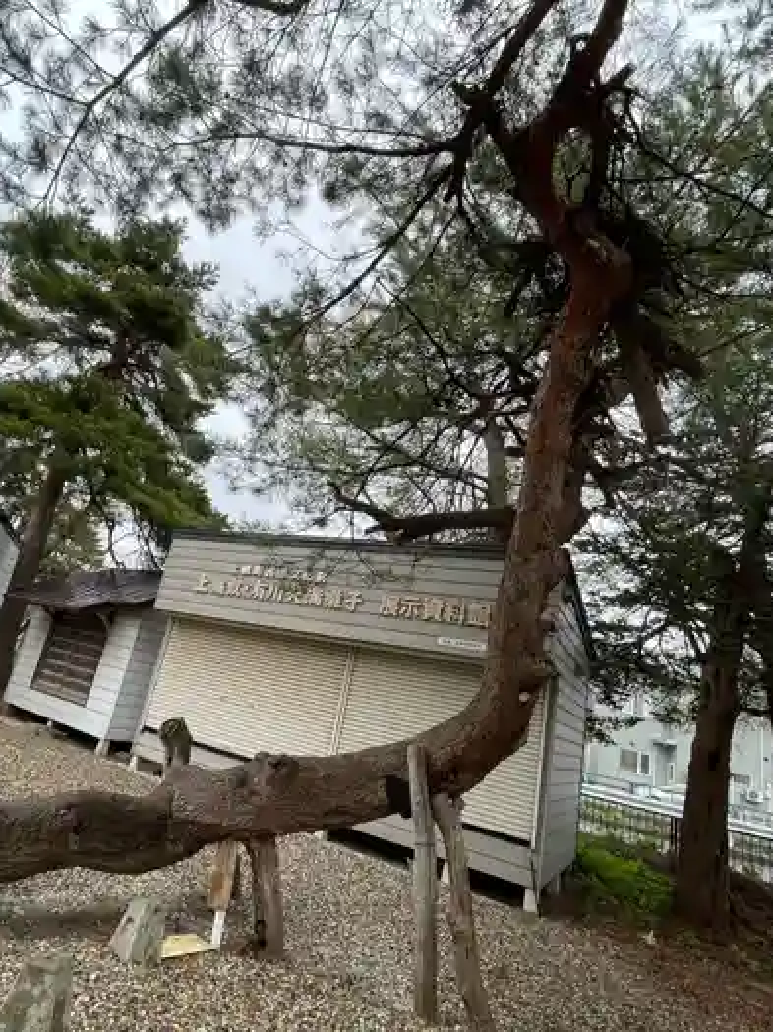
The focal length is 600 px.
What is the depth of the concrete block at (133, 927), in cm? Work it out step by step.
Opposite edges: (139, 897), (139, 964)
Actual span ≈ 31.8 cm
Apparent span = 964 − 897 = 67 px
Depth = focal length × actual span / apparent span = 600 × 31.8 / 67 = 284.8 cm
